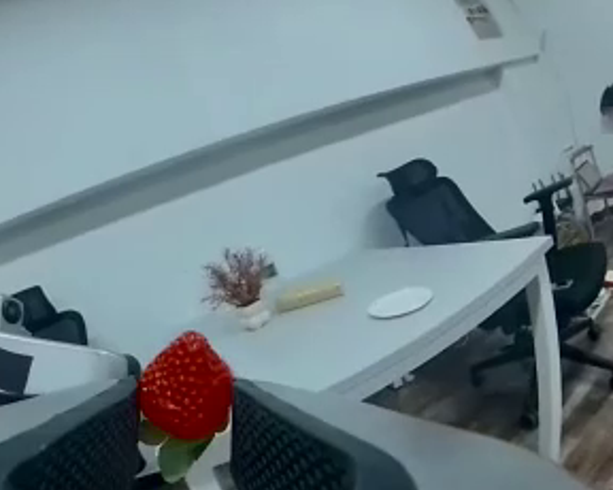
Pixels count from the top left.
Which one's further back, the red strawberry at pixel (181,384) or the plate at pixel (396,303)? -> the plate
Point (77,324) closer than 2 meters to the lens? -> yes
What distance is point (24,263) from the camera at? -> 1.06 meters
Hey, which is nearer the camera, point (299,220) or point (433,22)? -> point (299,220)
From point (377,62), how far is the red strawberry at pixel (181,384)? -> 1.94 meters
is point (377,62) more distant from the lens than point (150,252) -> yes
